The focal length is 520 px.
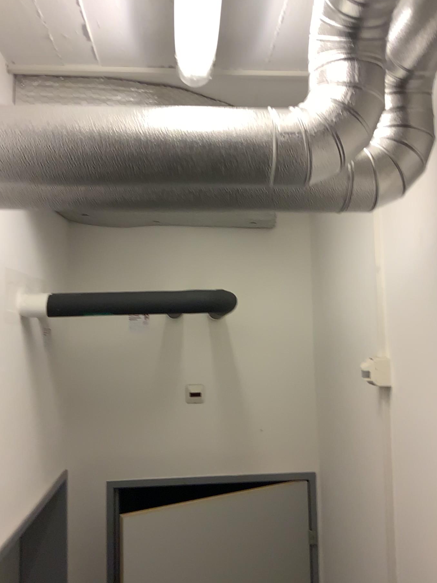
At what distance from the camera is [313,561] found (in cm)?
246

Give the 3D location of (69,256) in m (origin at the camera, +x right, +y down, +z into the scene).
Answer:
(-0.71, -0.17, 2.45)

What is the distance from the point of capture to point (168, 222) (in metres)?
2.50

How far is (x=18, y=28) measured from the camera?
1468 mm

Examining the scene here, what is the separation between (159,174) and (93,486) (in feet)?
6.25

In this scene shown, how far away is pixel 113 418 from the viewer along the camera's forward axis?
244cm

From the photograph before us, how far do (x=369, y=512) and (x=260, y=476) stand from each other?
73 cm

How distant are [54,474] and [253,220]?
1478mm

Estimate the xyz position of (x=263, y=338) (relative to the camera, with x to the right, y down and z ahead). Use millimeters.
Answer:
(221, 233, 2553)

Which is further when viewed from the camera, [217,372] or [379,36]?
[217,372]

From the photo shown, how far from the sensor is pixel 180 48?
1.39m

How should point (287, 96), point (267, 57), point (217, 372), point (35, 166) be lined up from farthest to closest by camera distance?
1. point (217, 372)
2. point (287, 96)
3. point (267, 57)
4. point (35, 166)

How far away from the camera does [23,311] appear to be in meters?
1.74

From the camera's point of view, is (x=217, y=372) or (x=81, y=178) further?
(x=217, y=372)

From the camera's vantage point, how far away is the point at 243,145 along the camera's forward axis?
91 centimetres

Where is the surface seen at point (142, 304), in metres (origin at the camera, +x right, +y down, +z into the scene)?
(-0.26, 0.04, 1.73)

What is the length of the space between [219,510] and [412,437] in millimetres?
1132

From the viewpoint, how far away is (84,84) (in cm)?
171

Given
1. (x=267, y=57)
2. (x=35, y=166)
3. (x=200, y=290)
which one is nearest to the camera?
(x=35, y=166)

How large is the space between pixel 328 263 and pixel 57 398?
138cm

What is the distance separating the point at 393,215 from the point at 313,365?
1.12 meters

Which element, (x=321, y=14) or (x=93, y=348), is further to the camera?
(x=93, y=348)

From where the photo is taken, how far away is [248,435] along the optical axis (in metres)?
2.51
